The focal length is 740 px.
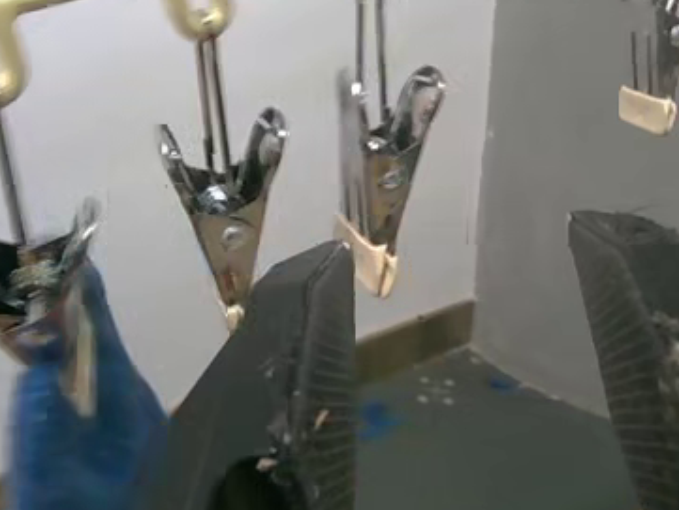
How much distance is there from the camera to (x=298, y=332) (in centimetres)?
7.9

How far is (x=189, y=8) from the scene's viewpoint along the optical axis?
0.478 ft

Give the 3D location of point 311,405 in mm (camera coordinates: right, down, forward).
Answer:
(-3, 14, 73)

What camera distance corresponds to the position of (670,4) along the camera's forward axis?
8.40 inches

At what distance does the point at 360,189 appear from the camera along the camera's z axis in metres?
0.184

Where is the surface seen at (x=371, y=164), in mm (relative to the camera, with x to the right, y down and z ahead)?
(8, -22, 179)

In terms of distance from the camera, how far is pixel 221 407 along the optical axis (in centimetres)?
7.2

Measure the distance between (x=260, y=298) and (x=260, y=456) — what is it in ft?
0.077

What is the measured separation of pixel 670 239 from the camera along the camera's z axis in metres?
0.083

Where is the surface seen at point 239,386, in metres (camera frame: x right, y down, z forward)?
(-0.009, 0.013, 0.074)

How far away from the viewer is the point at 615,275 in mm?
83

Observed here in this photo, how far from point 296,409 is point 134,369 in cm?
10.0

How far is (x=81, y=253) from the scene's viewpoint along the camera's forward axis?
0.481 ft

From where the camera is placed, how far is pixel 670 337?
0.227ft

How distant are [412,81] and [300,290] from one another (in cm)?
10.1
